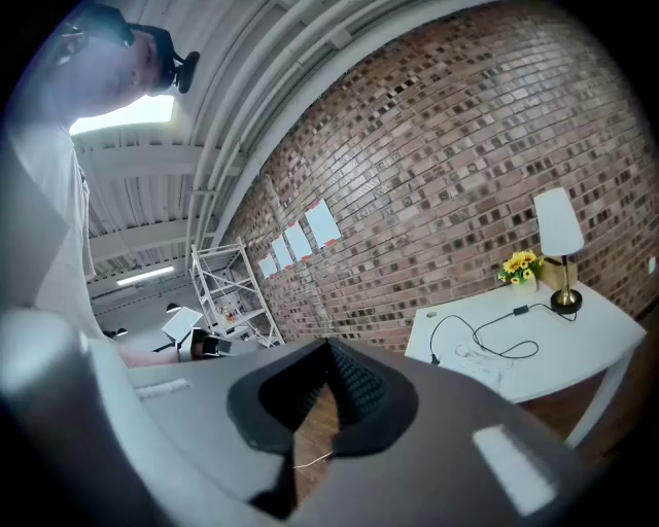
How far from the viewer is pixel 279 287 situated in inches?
63.94

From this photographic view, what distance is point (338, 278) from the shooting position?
1.128 metres

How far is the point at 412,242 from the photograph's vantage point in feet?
2.551

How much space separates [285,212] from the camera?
1304mm

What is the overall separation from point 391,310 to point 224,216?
259.2 centimetres

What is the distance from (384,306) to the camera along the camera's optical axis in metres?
0.958

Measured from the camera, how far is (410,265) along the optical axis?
31.87 inches

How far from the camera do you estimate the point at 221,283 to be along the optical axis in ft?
6.717

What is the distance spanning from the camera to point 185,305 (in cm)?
392.3

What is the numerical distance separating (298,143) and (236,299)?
86.86 inches

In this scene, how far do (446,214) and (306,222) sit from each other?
93.7 cm

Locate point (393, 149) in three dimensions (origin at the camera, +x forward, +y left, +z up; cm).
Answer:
(70.4, -35.8, 61.5)

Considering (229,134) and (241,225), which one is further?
(241,225)

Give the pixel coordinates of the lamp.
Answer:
[556,222]

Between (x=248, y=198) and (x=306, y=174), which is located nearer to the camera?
(x=306, y=174)

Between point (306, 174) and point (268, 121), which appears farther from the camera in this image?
point (268, 121)

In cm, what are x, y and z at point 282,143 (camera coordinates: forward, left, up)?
(114.8, 40.3, 104.8)

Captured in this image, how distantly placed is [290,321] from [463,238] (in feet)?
5.560
